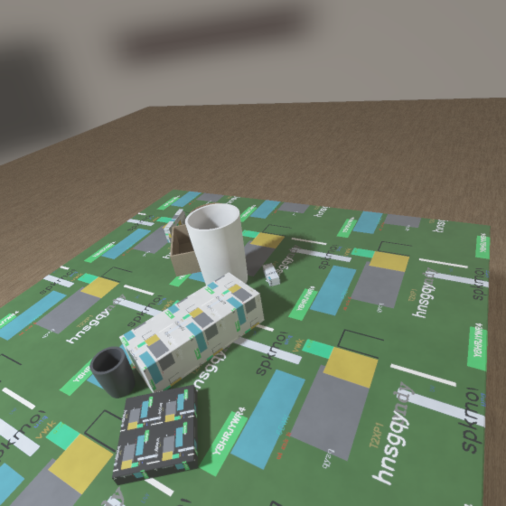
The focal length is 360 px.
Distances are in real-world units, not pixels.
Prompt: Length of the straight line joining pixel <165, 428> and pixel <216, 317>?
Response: 17.7 cm

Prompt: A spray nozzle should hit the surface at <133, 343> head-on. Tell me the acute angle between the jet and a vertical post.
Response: 0°

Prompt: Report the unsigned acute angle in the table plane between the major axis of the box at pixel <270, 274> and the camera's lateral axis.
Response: 76°

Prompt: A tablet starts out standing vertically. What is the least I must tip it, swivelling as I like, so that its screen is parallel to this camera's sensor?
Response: 34°

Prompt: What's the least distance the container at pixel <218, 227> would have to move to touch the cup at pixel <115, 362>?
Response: 22.0 cm

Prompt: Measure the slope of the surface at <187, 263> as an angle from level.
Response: 90°

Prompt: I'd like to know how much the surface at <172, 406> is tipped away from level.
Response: 0°

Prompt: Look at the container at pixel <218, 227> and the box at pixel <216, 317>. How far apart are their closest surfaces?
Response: 1.5 cm

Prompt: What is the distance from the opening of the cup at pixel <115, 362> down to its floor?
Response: 6.5 cm

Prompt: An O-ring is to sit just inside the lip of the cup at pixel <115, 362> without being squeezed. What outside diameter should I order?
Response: 4.4 cm

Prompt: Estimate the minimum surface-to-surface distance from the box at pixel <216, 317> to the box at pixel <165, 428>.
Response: 0.7 cm

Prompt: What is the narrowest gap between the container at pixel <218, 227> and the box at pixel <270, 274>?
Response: 3.5 cm

